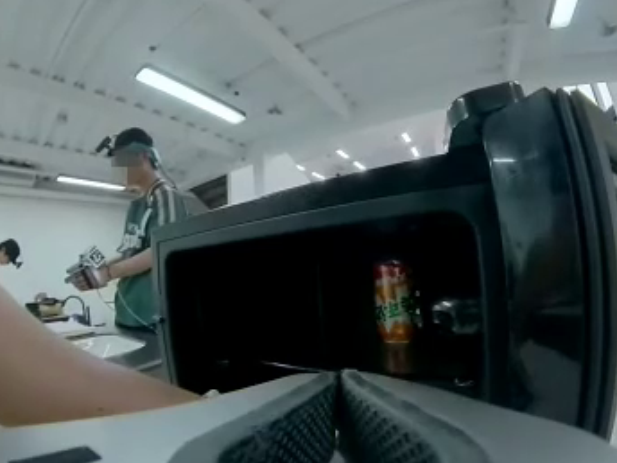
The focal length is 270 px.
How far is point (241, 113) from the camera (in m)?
2.671
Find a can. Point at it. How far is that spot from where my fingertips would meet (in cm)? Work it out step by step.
Where the fingertips would meet: pixel (320, 360), depth ≈ 10.7 cm
Can: pixel (391, 275), depth ≈ 34.1 cm
Forward = object depth - fingertip depth = 34.1 - 10.7 = 23.4 cm
Right of the fingertips ≈ 7.8 cm
Down from the fingertips ≈ 0.2 cm
Total distance = sqrt(forward^2 + right^2 + down^2) = sqrt(23.4^2 + 7.8^2 + 0.2^2) = 24.7 cm
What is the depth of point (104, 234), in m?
4.204
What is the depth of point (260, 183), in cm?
405.9
